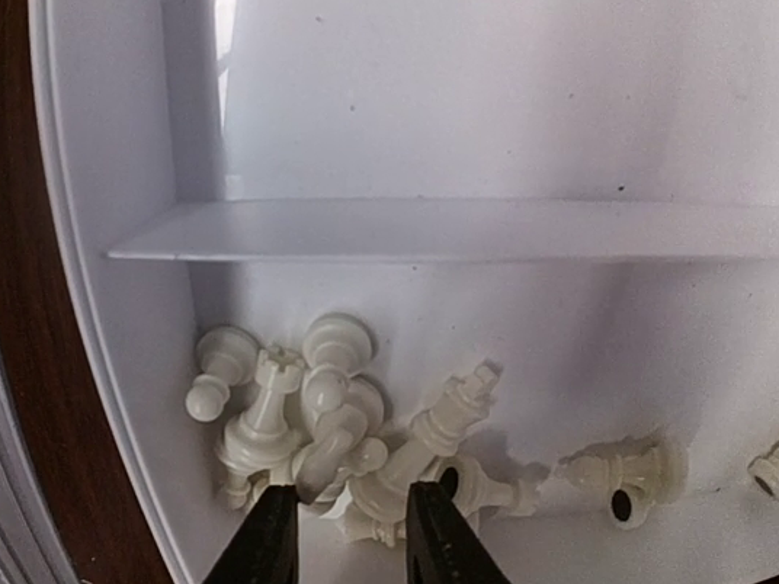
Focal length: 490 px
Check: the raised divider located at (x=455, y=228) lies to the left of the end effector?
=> no
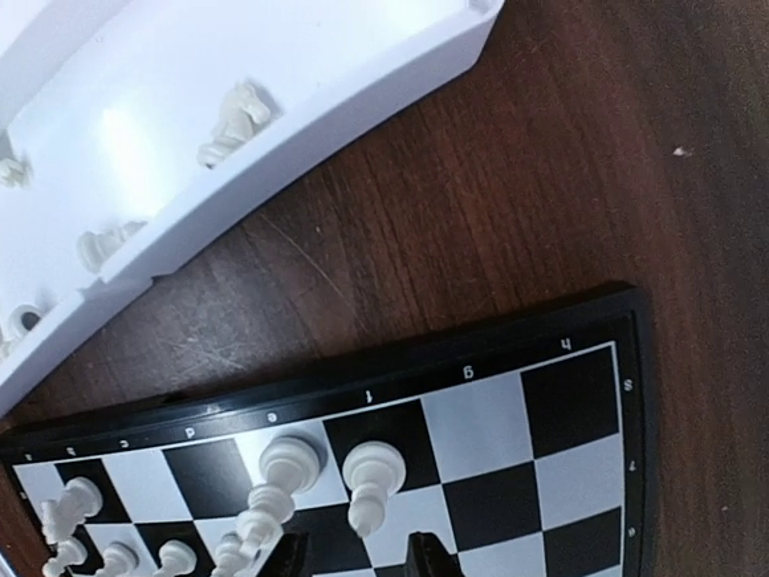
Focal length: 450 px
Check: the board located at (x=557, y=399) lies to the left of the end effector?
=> no
